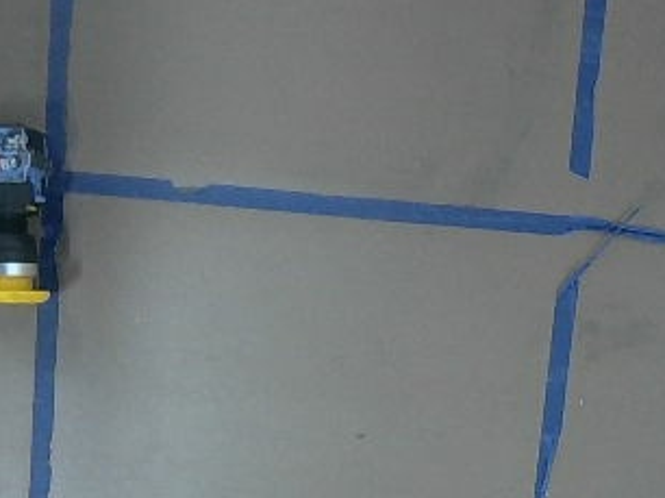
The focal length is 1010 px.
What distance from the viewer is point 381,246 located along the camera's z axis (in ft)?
1.57

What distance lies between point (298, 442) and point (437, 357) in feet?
0.26

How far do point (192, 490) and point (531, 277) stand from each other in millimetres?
193

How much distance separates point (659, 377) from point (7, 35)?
34.2cm

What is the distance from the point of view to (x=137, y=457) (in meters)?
0.49

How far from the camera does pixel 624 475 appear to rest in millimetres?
473

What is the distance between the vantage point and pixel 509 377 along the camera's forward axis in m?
0.48

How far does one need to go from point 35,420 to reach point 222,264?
4.60 inches

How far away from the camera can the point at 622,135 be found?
1.544 ft

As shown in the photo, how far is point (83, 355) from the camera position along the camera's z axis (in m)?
0.49

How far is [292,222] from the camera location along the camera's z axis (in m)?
0.48

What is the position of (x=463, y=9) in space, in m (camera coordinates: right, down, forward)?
(0.061, -0.109, 0.475)

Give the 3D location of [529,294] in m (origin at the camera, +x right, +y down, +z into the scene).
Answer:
(0.093, 0.021, 0.475)

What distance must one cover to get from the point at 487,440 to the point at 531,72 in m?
0.17

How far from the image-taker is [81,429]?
492 mm

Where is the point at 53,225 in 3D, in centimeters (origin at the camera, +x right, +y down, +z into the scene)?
(-12.8, -1.0, 49.1)

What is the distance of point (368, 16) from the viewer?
18.84 inches

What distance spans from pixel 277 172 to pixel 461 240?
0.09m
